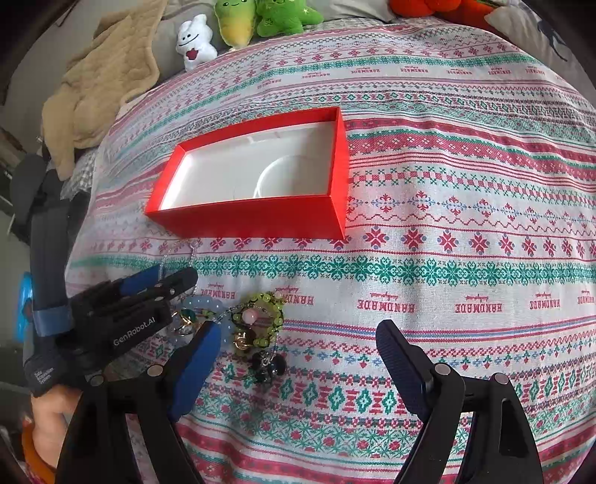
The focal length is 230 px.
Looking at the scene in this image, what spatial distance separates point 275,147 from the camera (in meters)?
0.181

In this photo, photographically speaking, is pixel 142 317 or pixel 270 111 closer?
pixel 142 317

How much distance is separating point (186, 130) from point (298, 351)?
344 millimetres

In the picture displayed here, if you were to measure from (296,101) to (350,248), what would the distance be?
212 millimetres

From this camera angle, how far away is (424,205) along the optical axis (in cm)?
15.6

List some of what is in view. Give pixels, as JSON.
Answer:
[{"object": "beige blanket", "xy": [100, 82]}, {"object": "green bracelet", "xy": [260, 317]}]

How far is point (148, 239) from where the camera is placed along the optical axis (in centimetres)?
24.1

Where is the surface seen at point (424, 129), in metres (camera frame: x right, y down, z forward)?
(0.124, -0.131, 0.175)

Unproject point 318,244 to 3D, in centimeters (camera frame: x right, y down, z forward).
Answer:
(1.5, -1.4, 18.0)

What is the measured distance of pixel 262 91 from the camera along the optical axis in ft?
0.892

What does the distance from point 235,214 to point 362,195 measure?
0.338 ft

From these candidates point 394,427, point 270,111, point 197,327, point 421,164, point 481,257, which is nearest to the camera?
point 394,427

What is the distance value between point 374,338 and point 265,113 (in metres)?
0.264

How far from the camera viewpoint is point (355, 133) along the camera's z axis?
199 millimetres

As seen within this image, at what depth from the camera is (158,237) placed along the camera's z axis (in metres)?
0.244

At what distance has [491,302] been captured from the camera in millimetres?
121

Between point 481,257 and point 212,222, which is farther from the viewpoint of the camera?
point 212,222

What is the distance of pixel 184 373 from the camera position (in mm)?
69
